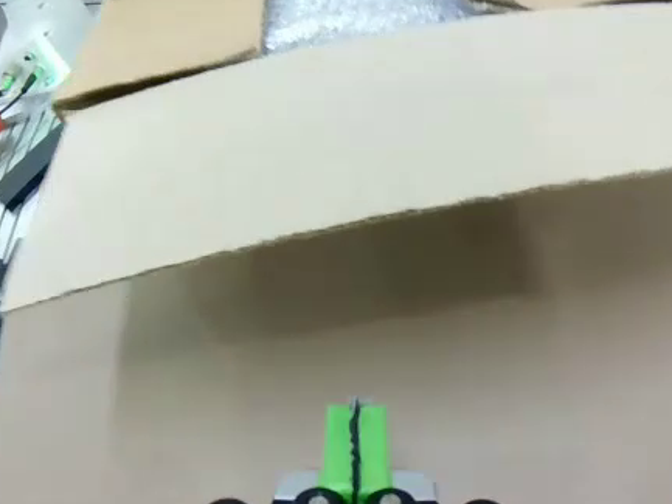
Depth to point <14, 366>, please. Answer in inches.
12.1 inches
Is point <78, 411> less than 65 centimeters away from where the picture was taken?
yes
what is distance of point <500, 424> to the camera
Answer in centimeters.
23.7 centimeters
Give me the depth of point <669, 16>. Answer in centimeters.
23.5 centimeters
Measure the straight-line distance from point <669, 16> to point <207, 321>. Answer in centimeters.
30.2 centimeters
